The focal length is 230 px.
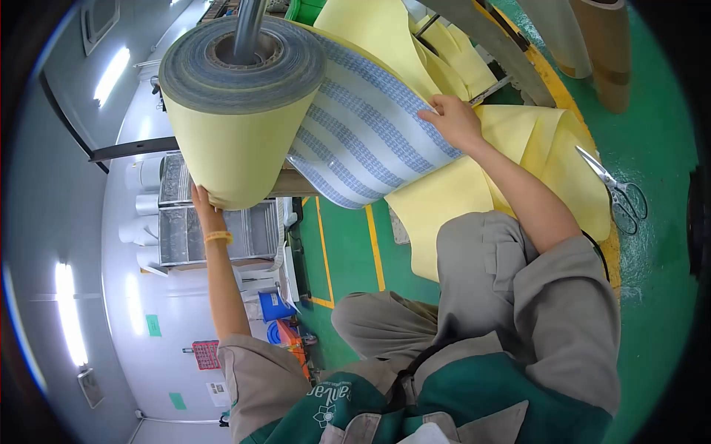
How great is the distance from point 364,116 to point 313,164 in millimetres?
191

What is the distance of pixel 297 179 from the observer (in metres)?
0.636

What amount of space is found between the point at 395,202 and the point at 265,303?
7.941 feet

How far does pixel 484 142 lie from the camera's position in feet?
0.851

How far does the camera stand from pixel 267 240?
2759 mm

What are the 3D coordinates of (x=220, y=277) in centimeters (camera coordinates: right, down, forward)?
(-24.4, 9.7, 34.8)

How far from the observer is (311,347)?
2.058 meters

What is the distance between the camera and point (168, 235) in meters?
2.049

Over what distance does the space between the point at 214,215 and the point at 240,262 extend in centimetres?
230.3

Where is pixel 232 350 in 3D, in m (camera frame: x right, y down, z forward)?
(-0.190, 0.193, 0.271)

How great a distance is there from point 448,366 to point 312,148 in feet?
1.582

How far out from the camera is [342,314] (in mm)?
452

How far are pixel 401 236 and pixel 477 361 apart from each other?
61.0 cm

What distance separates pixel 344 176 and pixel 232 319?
0.371 metres

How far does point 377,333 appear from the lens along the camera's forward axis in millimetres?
421

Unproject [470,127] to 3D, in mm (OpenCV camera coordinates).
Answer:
(157, -134, 268)

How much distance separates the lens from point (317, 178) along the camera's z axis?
546 millimetres

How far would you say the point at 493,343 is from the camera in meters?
0.194
